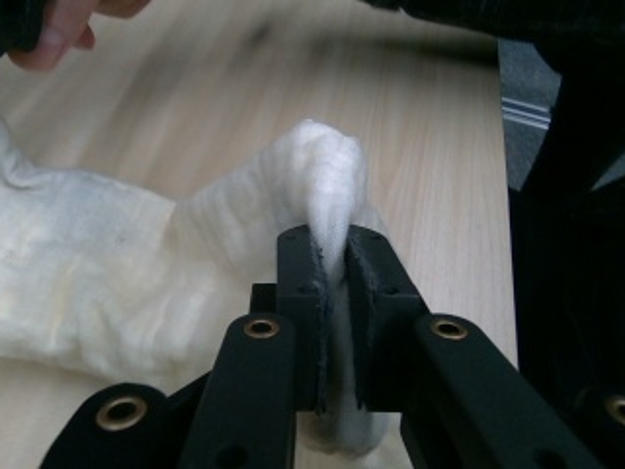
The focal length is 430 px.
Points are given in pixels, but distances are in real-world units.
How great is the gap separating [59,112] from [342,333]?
208 mm

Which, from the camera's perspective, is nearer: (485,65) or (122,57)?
(122,57)

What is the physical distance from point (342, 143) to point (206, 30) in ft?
0.605

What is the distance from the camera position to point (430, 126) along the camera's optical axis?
0.253 m

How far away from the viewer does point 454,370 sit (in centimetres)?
6.2

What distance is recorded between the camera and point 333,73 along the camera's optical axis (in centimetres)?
26.4

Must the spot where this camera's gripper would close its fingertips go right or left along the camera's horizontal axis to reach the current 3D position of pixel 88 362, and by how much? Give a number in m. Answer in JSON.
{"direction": "left", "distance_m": 0.077}

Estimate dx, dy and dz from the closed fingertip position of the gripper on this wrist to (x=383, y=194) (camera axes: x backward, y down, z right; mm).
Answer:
(-110, -28, 33)

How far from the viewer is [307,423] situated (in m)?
0.091

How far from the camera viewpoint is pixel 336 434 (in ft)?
0.297

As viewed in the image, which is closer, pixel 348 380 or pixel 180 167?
pixel 348 380

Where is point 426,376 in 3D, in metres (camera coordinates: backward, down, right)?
(-0.067, 0.022, 0.018)

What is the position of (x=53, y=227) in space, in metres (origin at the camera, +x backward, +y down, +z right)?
(-0.157, -0.003, -0.099)

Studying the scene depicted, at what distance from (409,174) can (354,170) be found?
108 mm

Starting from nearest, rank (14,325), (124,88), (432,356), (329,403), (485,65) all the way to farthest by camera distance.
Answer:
(432,356), (329,403), (14,325), (124,88), (485,65)

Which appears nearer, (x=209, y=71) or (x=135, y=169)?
(x=135, y=169)

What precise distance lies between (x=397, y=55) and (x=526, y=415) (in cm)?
26.8

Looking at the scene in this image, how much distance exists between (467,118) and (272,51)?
0.128 metres

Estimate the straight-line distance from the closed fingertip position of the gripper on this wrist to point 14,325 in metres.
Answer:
0.098

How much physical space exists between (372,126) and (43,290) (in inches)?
7.26

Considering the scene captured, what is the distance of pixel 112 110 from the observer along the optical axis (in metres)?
0.226

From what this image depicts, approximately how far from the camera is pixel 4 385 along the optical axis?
0.153 metres

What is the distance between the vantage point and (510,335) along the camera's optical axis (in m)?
0.193

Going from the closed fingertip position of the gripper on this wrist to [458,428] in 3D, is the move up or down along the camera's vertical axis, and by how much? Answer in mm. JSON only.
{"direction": "down", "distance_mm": 18}

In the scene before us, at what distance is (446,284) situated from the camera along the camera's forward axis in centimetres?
20.2

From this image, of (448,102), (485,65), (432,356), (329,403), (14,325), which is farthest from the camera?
(485,65)

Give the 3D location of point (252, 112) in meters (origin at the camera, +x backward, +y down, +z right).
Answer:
(-0.239, -0.069, -0.034)
